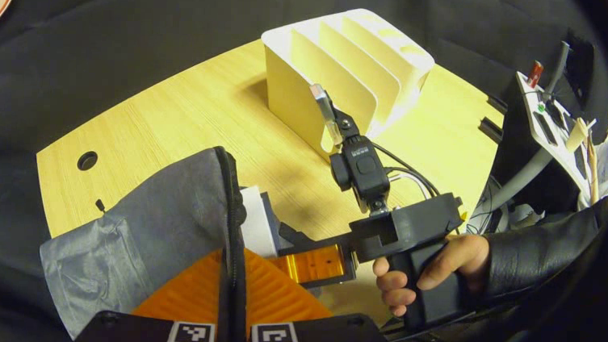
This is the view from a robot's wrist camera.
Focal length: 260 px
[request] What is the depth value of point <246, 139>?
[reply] 51.7 cm.
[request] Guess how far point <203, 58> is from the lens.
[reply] 63.9 cm.
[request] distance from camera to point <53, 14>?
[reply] 21.6 cm.
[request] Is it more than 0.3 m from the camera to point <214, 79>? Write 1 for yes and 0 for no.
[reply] 1
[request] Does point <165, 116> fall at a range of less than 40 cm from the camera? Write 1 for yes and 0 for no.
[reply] 0
